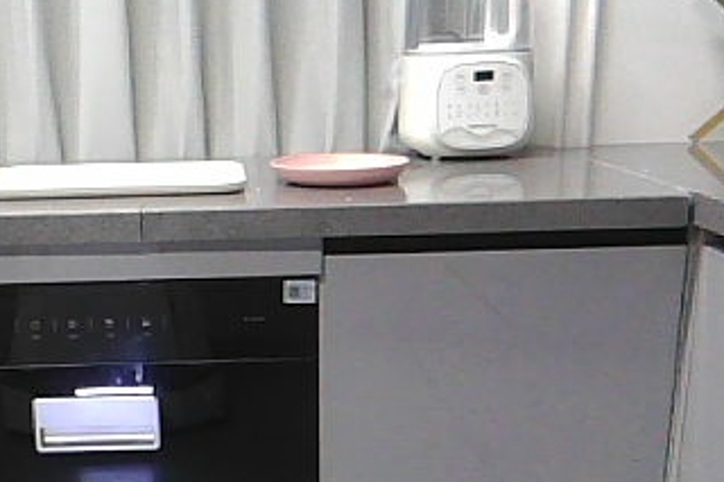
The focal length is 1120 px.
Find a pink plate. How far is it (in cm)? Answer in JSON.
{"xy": [308, 168], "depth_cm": 160.5}
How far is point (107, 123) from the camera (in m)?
1.956
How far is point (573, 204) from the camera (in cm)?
138.3
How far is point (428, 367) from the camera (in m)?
1.455
